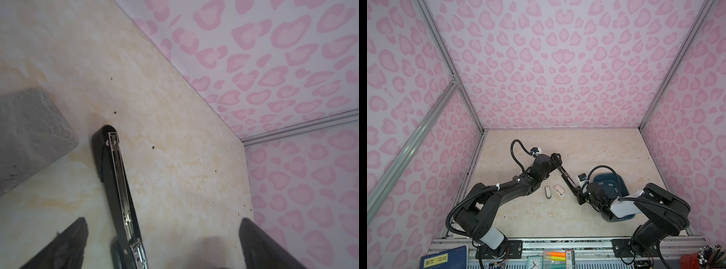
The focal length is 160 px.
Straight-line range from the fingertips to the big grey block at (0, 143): fourteen centimetres.
